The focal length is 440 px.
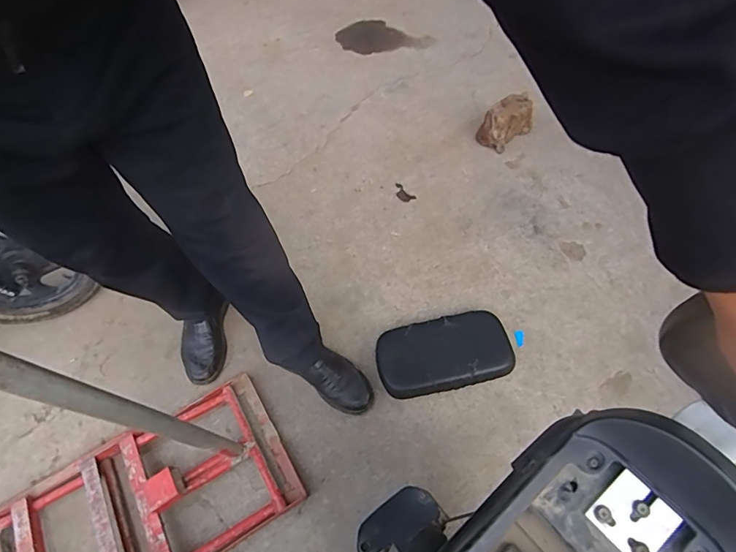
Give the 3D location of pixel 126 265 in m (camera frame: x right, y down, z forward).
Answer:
(-0.393, -0.017, 0.727)

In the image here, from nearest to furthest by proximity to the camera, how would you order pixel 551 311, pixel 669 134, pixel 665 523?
1. pixel 669 134
2. pixel 665 523
3. pixel 551 311

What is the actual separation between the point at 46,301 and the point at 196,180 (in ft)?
2.53

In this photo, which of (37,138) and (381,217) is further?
(381,217)

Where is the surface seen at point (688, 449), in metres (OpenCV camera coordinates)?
(0.241, 0.130, 0.333)

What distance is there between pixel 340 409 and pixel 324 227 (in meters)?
0.50

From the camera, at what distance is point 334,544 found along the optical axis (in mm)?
864

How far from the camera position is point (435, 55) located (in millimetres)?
1525

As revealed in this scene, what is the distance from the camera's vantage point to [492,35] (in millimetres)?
1489

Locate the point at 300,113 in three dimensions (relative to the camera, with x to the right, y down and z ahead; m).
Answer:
(-0.221, -0.534, 1.466)

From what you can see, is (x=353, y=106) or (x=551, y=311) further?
(x=353, y=106)

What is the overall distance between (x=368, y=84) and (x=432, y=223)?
0.60m

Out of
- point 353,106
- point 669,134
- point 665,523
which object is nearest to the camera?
point 669,134

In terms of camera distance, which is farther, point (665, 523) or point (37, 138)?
point (37, 138)

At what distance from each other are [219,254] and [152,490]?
48.4 centimetres

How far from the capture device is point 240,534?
850 millimetres

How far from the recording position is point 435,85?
1.48m

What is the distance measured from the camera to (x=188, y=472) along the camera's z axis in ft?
3.05

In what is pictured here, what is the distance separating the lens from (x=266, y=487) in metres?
0.91

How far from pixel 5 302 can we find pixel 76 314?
5.67 inches

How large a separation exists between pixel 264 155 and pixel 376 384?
2.552 feet

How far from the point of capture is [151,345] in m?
1.11

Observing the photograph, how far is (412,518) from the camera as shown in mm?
661
